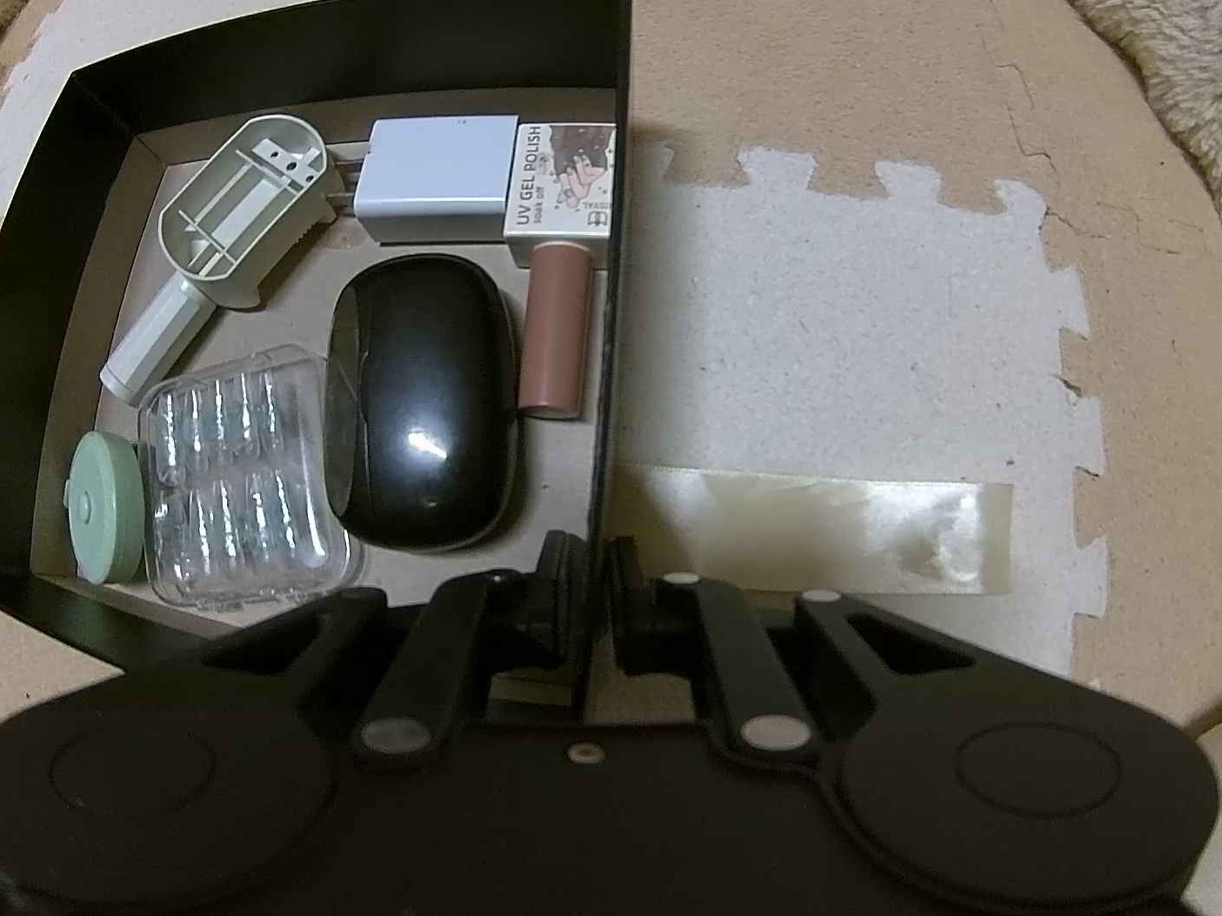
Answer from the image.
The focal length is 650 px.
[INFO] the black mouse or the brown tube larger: black mouse
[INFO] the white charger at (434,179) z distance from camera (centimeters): 17
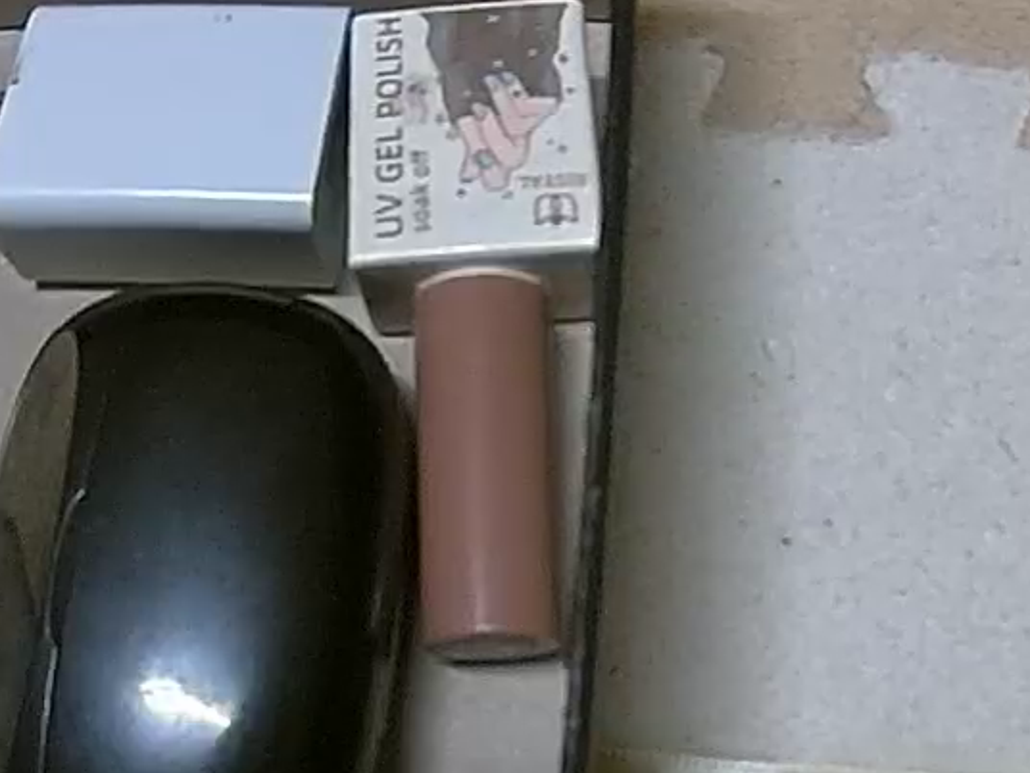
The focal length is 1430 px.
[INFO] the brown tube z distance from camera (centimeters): 17
